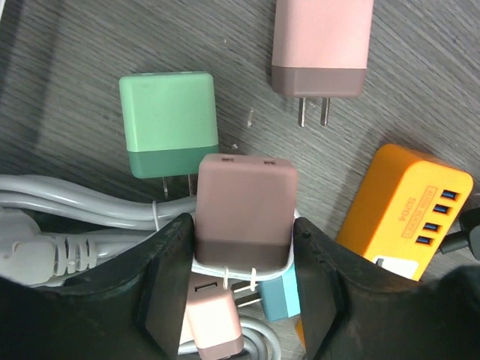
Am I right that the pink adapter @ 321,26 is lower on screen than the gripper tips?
No.
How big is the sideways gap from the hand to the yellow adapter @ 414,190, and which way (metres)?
Probably 0.094 m right.
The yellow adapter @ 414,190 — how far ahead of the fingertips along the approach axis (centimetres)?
Approximately 2.8 cm.
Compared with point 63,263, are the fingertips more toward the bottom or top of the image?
The fingertips are nearer the top of the image than point 63,263.
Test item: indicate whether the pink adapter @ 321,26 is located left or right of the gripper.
Pretty sure it's right.
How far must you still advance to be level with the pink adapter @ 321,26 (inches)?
Something like 2.2 in.
